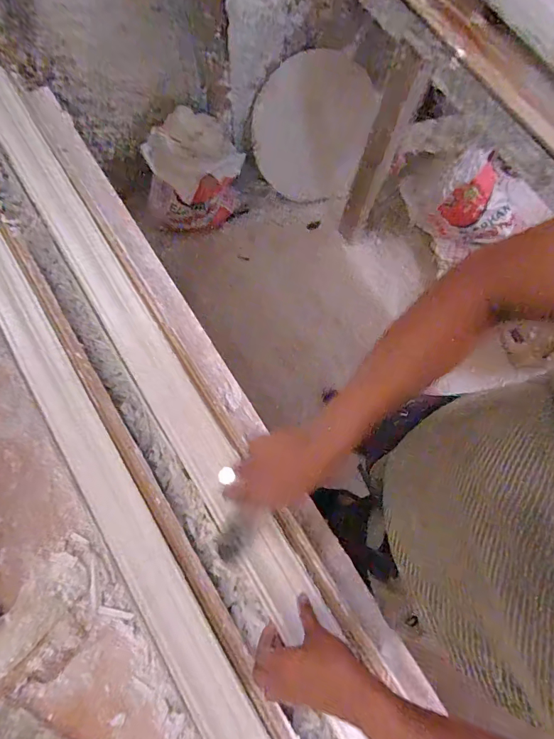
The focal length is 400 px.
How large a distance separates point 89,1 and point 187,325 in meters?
0.996

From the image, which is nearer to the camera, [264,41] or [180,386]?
[180,386]

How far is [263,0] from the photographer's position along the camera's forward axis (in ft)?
3.807

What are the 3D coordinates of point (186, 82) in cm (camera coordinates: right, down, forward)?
(-29.3, -92.8, 130.8)

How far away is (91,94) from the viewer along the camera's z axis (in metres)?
1.242

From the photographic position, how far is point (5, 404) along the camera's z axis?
66.6 centimetres

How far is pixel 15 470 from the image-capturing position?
2.095 feet

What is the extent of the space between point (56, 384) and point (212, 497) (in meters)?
0.295

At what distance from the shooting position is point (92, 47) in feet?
3.743

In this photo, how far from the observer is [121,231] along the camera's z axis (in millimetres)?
740

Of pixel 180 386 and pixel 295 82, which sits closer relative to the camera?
pixel 180 386

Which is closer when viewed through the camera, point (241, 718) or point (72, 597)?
point (241, 718)

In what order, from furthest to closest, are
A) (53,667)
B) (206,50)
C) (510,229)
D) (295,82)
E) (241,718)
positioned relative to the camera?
(510,229), (295,82), (206,50), (53,667), (241,718)

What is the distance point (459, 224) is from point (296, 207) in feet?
2.144

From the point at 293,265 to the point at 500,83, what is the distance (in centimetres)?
108.4

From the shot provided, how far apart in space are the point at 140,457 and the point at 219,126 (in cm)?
126.6

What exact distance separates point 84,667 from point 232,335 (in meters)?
1.378

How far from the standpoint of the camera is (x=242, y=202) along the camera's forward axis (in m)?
1.602

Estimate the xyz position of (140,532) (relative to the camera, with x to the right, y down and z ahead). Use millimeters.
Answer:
(-189, 226, 560)

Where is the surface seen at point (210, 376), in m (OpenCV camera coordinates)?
(-0.109, 0.011, 0.661)

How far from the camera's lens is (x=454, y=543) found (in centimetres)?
43.8

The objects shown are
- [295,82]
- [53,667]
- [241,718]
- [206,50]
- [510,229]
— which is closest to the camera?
[241,718]

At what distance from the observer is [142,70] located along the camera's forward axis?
4.079 ft
